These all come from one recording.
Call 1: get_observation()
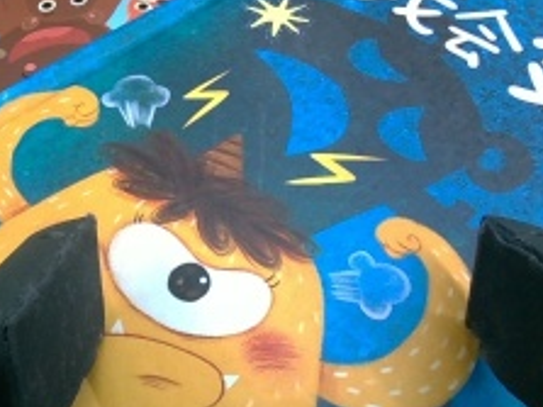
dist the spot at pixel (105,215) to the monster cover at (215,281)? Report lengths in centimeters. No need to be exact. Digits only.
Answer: 3
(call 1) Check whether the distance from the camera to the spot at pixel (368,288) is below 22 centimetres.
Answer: Yes.
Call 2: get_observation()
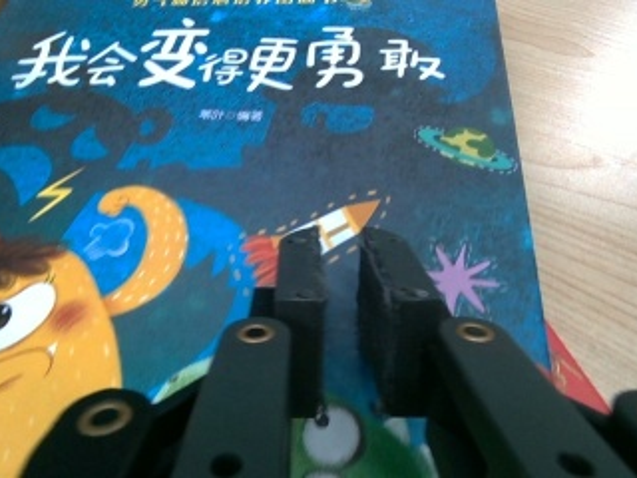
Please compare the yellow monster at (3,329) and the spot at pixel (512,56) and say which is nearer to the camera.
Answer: yellow monster at (3,329)
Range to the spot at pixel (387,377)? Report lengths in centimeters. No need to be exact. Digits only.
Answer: 8
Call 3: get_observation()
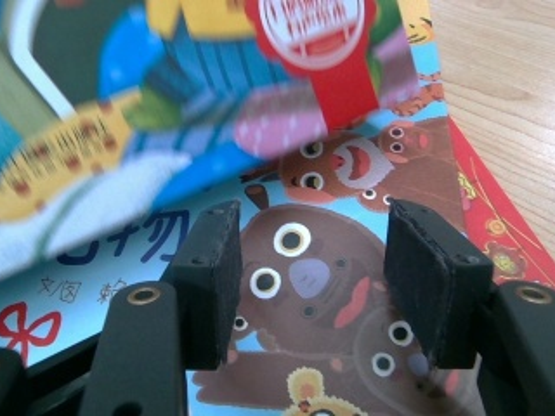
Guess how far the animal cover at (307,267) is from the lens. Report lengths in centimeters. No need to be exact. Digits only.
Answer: 11
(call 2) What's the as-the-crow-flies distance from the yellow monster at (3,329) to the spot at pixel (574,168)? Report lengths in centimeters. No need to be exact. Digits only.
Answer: 20
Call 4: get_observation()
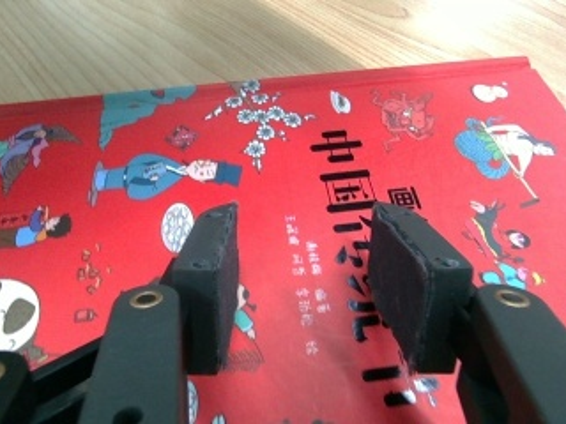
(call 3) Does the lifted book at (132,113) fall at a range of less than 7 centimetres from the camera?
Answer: No.
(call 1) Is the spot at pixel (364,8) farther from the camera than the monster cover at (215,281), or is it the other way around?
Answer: spot at pixel (364,8)
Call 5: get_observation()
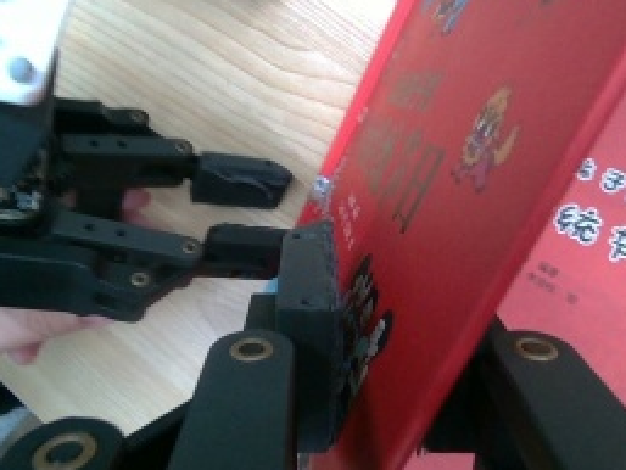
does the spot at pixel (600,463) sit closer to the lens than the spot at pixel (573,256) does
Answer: Yes.
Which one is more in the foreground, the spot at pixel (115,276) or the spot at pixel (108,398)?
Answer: spot at pixel (115,276)
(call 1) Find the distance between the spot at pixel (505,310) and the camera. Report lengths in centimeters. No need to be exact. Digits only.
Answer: 8
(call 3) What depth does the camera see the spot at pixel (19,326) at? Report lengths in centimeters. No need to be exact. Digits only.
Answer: 12
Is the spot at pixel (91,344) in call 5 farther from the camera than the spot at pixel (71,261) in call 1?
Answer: Yes.
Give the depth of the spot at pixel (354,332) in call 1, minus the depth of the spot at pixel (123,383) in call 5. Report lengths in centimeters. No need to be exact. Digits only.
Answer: -18
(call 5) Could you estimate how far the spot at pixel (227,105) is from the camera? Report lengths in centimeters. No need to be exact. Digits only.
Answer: 25
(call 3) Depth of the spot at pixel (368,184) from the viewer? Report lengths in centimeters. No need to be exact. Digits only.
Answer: 13
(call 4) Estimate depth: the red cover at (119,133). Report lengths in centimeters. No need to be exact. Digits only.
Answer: 14
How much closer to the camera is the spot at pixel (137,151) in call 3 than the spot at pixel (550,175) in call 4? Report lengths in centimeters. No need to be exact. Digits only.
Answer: 2
